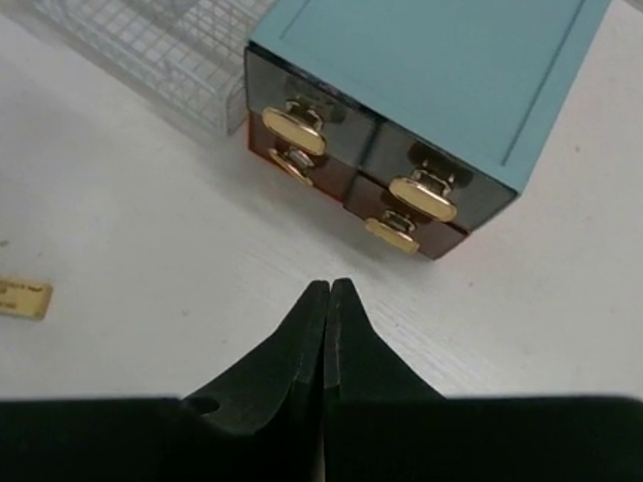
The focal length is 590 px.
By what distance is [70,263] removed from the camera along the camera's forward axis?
15.95 inches

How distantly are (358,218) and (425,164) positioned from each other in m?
0.126

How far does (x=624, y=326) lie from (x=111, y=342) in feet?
1.213

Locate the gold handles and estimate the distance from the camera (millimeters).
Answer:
[418, 194], 322 millimeters

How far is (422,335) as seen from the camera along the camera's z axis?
419 mm

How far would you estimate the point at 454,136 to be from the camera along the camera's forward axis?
29.9 cm

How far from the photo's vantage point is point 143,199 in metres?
0.423

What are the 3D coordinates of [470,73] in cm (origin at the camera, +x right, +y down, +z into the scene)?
(8.1, -9.0, 31.1)

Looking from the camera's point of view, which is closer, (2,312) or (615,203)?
(2,312)

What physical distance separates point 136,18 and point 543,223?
0.357 meters

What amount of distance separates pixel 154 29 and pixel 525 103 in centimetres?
29.9

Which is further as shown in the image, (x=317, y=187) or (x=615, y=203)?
(x=615, y=203)

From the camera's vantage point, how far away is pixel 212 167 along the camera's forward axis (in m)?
0.435

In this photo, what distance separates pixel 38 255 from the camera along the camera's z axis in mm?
404

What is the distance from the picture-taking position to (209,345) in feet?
1.314

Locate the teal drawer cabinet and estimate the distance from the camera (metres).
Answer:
(470, 5), 0.323 metres

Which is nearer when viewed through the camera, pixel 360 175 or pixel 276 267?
pixel 360 175

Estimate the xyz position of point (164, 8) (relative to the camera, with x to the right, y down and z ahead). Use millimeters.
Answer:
(-124, -185, 467)

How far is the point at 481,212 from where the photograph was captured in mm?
330
